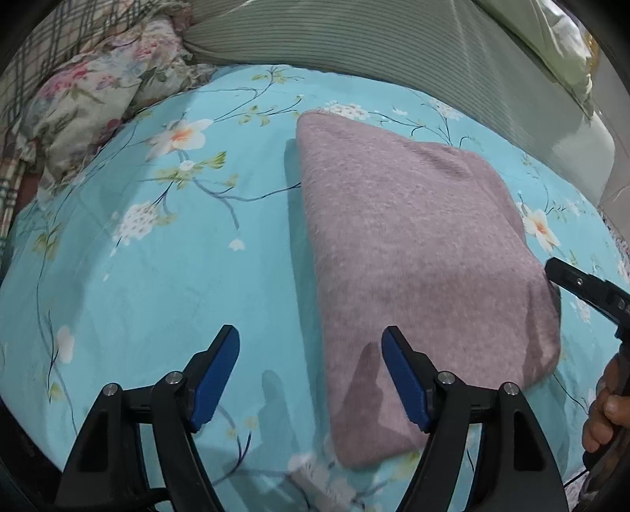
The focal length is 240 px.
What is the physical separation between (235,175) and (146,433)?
0.792 ft

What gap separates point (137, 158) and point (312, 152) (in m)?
0.235

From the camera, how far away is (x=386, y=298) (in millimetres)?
136

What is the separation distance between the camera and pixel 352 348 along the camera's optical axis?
0.127m

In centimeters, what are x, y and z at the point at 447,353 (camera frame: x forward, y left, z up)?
(12.7, -8.6, -5.5)

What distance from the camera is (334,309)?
13.5 centimetres

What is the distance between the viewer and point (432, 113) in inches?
13.80

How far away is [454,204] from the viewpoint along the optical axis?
19.3 centimetres

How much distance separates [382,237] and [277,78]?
1.275 feet

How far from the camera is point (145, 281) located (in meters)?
0.161

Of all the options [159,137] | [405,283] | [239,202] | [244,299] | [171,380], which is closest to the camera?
[171,380]

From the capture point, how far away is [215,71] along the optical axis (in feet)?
1.201

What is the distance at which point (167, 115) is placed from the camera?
29.3 centimetres

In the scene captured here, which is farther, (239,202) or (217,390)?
(239,202)

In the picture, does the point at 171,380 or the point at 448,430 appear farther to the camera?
the point at 171,380

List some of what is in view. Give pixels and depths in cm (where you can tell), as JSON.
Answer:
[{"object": "green striped pillow", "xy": [374, 43]}, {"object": "light blue floral bedsheet", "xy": [157, 256], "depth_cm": 17.3}, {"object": "floral pillow", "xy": [98, 91]}, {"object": "mauve knit garment", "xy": [414, 252], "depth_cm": 14.9}]

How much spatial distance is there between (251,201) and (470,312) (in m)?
0.203

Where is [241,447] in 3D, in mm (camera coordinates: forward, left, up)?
(111, 41, -110)
